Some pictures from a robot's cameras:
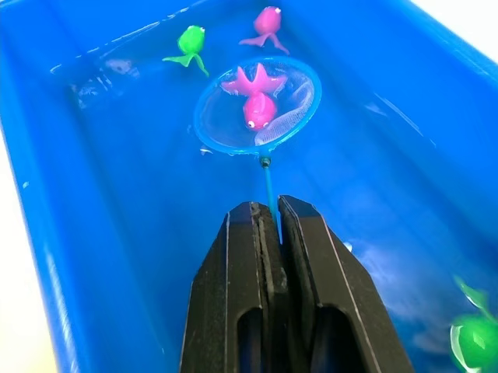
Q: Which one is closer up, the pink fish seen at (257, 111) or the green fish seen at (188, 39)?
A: pink fish
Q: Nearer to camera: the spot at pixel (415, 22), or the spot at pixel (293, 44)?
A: spot at pixel (415, 22)
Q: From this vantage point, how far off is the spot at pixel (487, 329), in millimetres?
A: 114
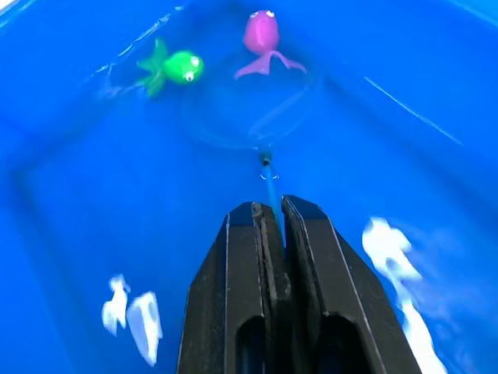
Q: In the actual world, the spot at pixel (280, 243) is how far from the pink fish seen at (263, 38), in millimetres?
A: 139
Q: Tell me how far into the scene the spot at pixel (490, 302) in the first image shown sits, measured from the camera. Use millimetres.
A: 130
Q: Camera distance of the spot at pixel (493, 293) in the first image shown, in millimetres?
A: 132
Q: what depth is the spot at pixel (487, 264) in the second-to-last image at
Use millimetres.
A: 138
